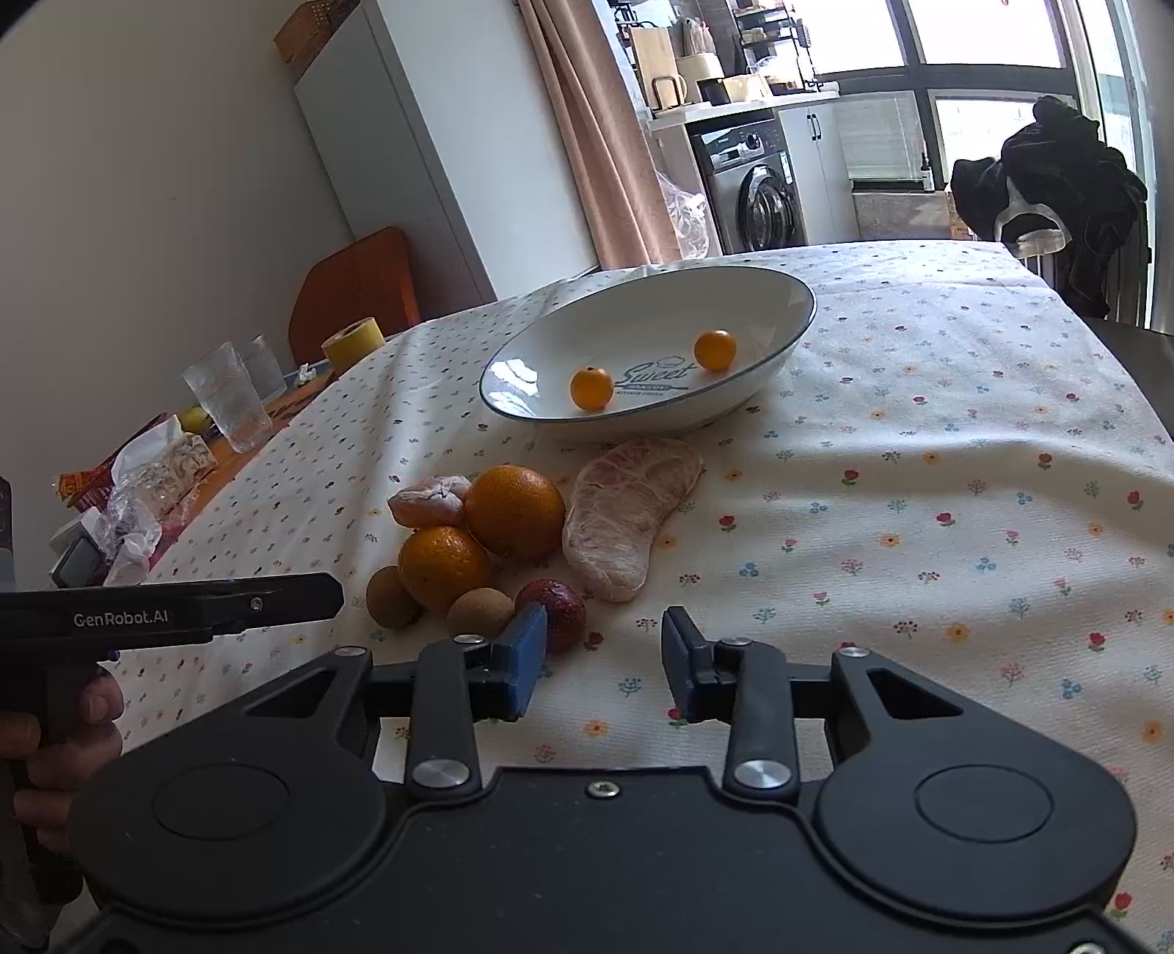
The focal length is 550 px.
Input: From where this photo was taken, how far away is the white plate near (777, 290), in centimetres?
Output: Maybe 31.3 centimetres.
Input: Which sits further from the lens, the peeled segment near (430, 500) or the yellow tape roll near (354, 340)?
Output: The yellow tape roll lies farther out.
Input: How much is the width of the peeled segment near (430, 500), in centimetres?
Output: The peeled segment near (430, 500): about 1.9 centimetres.
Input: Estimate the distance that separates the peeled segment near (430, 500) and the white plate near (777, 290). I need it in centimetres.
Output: About 24.0 centimetres, straight-line.
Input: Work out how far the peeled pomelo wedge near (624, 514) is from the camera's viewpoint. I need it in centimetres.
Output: It's 21.8 centimetres away.
